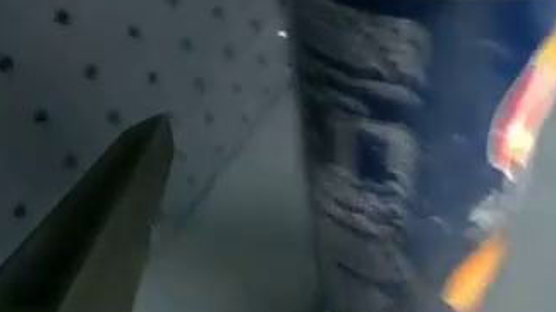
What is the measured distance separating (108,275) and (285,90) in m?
0.28

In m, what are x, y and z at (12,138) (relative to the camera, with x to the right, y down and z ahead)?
(-0.092, -0.006, 0.211)

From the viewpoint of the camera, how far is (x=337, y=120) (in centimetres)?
12.6

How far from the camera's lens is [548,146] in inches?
11.97

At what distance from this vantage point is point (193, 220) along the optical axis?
1.011 ft

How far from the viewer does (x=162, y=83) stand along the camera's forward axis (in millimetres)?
264

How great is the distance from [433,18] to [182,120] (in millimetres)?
204

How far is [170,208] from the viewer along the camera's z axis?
29.6 centimetres

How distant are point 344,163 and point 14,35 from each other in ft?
0.41

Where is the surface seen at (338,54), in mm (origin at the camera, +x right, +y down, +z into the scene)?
(12, -20, 110)

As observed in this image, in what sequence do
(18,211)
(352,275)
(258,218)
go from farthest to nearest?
(258,218)
(18,211)
(352,275)

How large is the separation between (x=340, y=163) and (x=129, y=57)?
0.452ft

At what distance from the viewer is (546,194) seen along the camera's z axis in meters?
0.28

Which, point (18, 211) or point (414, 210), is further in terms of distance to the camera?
point (18, 211)

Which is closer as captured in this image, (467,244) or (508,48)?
(508,48)

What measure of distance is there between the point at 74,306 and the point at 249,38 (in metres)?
0.24

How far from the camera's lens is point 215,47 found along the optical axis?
0.947 feet

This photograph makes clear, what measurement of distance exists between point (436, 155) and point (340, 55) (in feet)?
0.11

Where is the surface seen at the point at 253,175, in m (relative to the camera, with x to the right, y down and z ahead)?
(-0.013, 0.011, 0.323)

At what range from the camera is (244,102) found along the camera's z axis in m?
0.33

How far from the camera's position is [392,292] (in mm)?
172

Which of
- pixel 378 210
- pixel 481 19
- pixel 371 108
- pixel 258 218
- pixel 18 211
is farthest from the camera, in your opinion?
pixel 258 218

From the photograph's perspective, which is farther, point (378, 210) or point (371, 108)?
point (378, 210)
